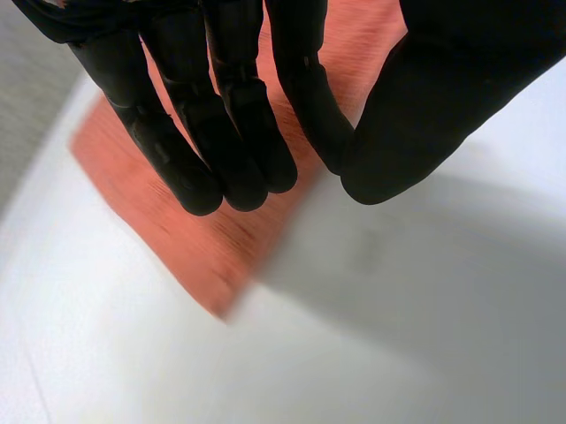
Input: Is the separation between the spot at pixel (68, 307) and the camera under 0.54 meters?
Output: Yes.
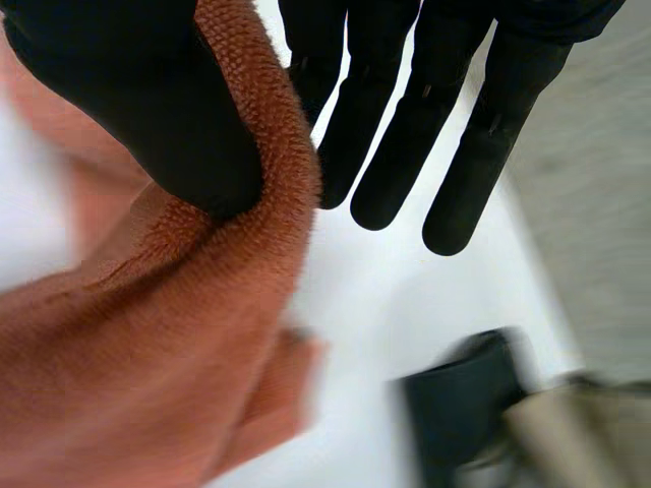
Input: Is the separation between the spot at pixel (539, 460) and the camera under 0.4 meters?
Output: Yes.
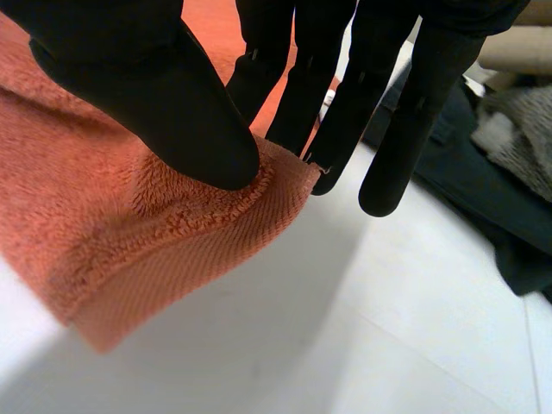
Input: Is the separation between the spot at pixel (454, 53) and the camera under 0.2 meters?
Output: Yes.
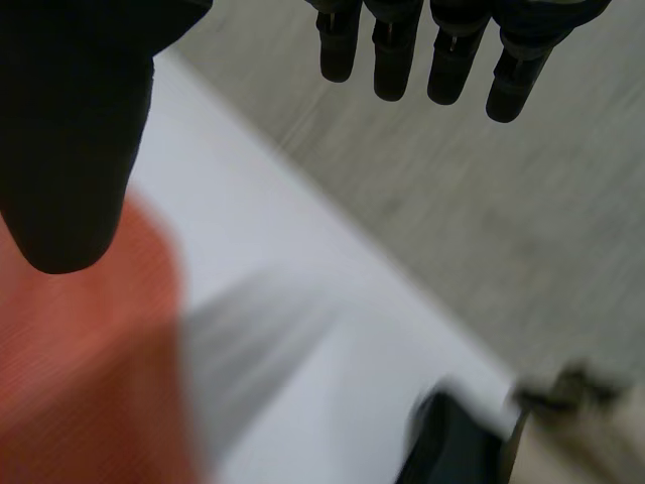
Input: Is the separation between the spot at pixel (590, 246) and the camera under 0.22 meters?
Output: No.
